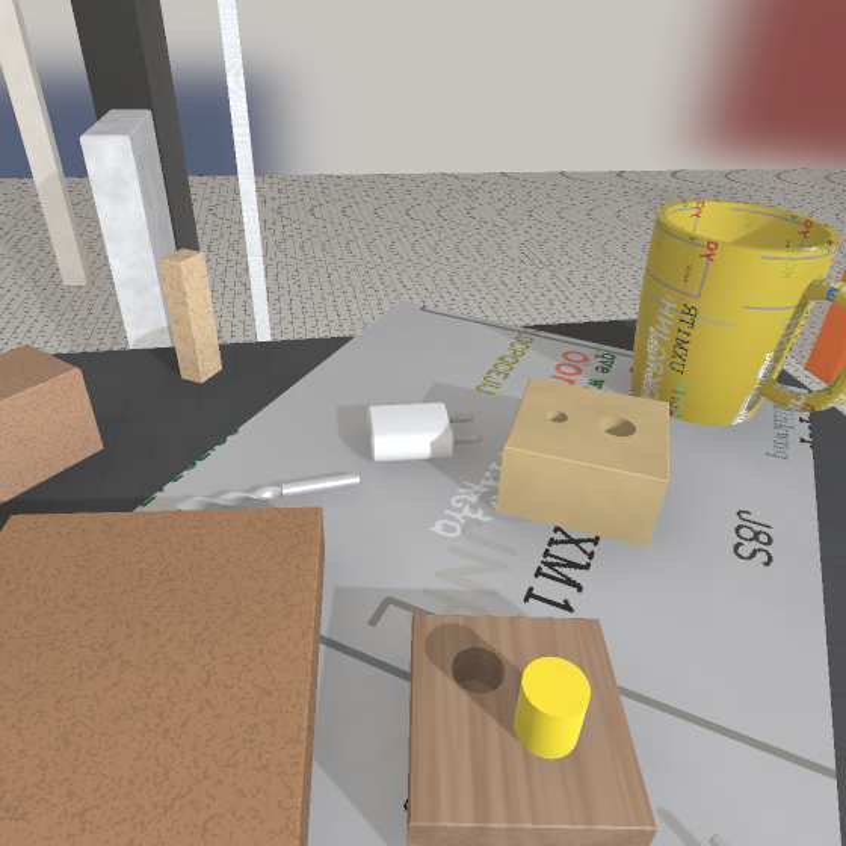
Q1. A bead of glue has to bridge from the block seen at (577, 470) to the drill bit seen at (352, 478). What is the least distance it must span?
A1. 6.3 cm

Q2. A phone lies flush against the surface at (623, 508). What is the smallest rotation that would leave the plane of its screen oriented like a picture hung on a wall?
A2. 0 deg

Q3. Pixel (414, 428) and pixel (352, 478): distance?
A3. 4.1 cm

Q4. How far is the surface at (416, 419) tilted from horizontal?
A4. 0 deg

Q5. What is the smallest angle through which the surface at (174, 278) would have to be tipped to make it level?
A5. 89 deg

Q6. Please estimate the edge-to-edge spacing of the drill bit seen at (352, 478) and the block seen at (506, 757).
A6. 9.5 cm

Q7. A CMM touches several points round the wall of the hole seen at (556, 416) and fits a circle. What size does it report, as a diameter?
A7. 1.0 cm

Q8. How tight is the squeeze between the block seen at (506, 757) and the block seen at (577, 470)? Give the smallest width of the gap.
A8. 6.6 cm

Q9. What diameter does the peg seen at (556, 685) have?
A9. 1.8 cm

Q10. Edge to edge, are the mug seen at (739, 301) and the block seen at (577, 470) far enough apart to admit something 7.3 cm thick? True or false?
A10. False

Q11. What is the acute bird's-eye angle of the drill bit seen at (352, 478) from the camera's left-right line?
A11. 17 deg

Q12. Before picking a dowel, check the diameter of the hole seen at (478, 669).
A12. 1.6 cm

